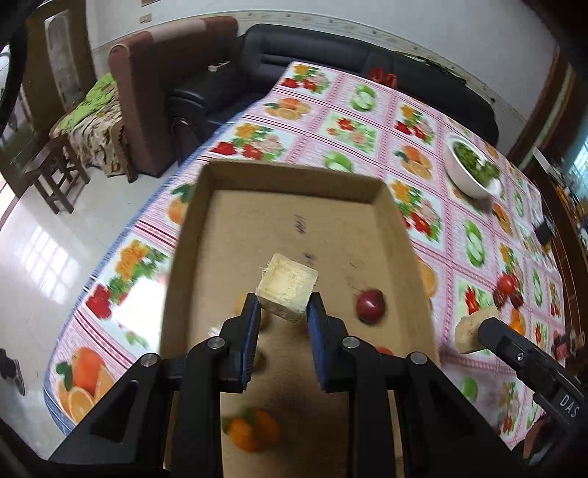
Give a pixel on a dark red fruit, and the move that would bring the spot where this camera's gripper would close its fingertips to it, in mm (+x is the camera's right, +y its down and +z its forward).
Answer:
(370, 306), offset (72, 19, 40)

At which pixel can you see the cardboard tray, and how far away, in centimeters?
(294, 184), 24.2 centimeters

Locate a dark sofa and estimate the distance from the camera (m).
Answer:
(368, 63), 0.951 m

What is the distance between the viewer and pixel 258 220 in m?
0.226

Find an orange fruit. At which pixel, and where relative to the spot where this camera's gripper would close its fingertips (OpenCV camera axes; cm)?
(254, 430), offset (-1.8, 8.4, -2.6)

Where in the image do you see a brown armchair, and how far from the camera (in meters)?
(154,96), 0.877 meters

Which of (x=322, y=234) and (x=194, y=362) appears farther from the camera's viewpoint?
(x=322, y=234)

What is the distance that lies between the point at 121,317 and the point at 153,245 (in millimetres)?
79

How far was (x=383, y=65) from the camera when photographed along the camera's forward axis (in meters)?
0.927

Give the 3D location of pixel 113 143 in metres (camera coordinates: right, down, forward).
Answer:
(-1.050, -0.609, 1.021)

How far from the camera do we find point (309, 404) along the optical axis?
0.141m

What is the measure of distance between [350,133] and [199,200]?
27.9 centimetres

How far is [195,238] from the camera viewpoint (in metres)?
0.198

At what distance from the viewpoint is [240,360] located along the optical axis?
73 mm

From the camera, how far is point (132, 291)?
17.1 centimetres

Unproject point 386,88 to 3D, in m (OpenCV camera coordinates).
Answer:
(0.235, -0.344, 0.385)

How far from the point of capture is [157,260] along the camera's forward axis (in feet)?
0.626

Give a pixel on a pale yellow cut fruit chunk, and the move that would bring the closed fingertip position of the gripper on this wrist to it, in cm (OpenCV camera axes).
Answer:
[287, 288], offset (0.3, -1.2, -2.3)

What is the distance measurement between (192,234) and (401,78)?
1433 millimetres

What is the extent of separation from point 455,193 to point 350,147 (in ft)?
0.687

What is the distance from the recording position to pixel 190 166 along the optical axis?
0.877 ft

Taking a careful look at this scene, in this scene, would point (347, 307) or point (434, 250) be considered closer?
point (347, 307)
